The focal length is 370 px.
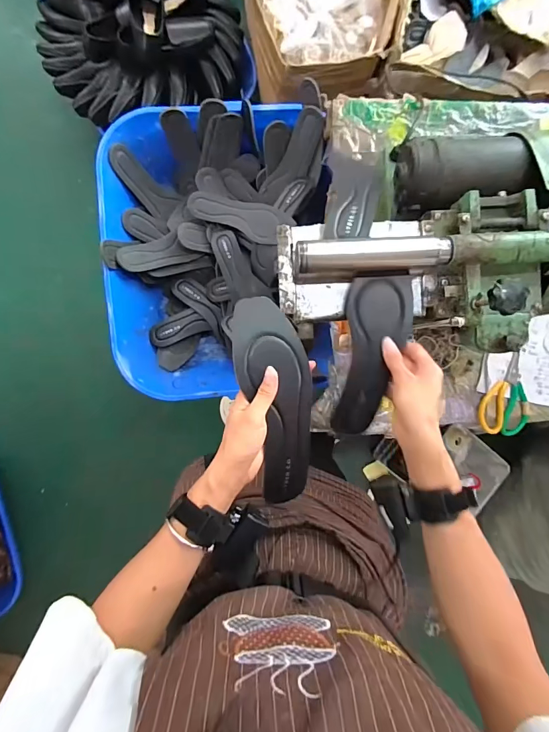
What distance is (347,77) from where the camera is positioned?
0.915 meters

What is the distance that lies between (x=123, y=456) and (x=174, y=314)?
3.070 feet

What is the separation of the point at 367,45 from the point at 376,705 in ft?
4.386

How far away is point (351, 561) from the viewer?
440 mm

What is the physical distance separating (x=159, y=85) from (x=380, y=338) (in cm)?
103.7

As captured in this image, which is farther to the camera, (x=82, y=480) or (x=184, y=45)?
(x=82, y=480)

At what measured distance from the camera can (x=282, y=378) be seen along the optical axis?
409 mm

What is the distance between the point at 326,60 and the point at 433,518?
1133 millimetres

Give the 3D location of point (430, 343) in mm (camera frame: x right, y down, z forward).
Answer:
(292, -42, 699)

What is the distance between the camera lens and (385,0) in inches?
39.89

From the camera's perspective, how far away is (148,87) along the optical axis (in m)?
1.023

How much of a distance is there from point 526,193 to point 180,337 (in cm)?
67.2

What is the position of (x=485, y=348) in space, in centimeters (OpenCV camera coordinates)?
(26.9, -2.2, 47.6)

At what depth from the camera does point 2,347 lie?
1637 mm

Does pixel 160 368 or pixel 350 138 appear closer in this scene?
pixel 350 138

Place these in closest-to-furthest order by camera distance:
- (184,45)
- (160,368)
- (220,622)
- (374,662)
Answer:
1. (374,662)
2. (220,622)
3. (160,368)
4. (184,45)

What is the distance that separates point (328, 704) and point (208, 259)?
805 millimetres

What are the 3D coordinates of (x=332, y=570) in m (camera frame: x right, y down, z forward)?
(0.066, 0.234, 0.427)

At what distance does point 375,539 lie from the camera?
55.2 centimetres

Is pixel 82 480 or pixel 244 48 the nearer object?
pixel 244 48

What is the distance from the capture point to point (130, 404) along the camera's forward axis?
63.08 inches

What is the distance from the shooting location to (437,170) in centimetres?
49.2

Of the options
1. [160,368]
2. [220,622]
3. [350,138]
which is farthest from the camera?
[160,368]
